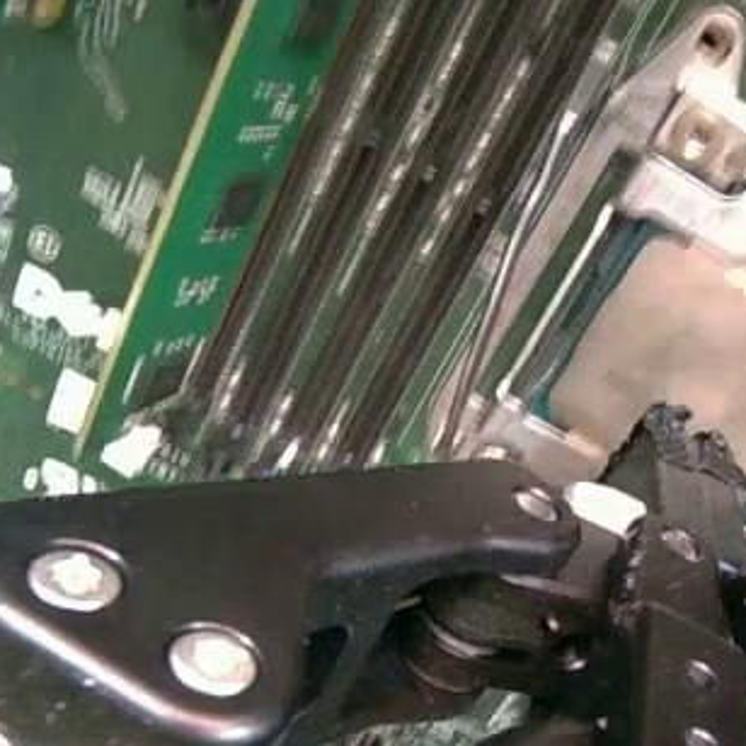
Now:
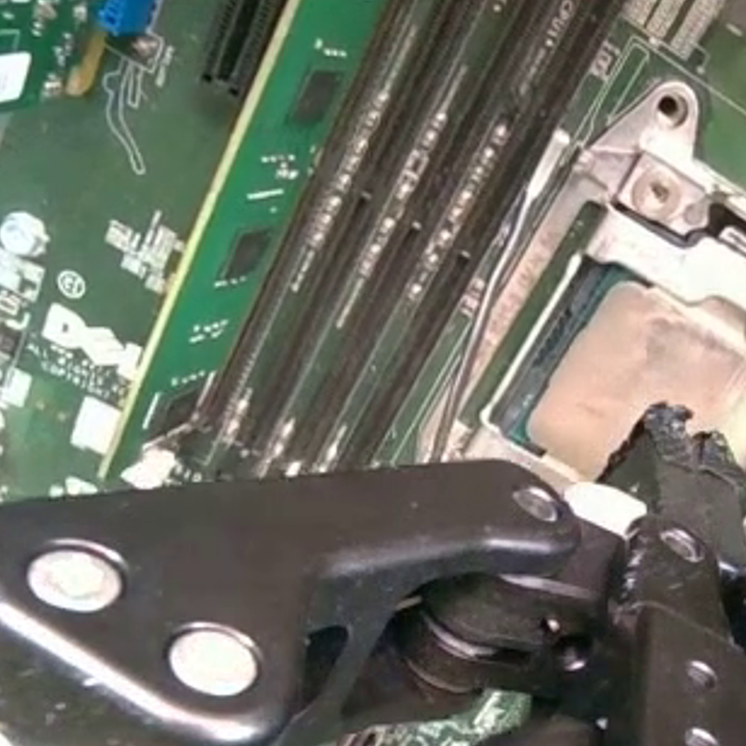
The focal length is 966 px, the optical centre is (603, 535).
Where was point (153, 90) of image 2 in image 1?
[132, 24]
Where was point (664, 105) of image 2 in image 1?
[705, 39]
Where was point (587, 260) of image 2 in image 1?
[617, 215]
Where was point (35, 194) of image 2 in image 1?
[1, 141]
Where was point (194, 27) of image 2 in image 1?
out of view
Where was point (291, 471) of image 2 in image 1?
[289, 452]
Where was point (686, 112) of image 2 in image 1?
[730, 47]
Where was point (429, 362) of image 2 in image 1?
[442, 328]
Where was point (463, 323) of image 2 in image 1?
[480, 286]
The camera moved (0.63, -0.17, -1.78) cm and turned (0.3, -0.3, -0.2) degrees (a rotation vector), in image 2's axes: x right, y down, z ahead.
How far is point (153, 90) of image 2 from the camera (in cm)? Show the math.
Same point in image 1: (132, 24)
Lens distortion: too large to triangulate
Depth ≈ 16.8 cm
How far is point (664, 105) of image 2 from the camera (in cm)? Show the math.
Same point in image 1: (705, 39)
Lens distortion: small
With the camera's turn undone = (705, 39) rotated by (-0.3, 0.3, 0.2) degrees = (712, 45)
Parallax in y = 45 - 105 = -60 px
Pixels from centre = 45 - 535 = -490 px
Depth = (focal length · move down - pixels from centre · move ahead) / parallax = (966 · (-0.17) - (-490) · (-1.78)) / (-60) = (-164.22 - 872.2) / (-60) = -1036.42 / (-60) = 17.3 cm
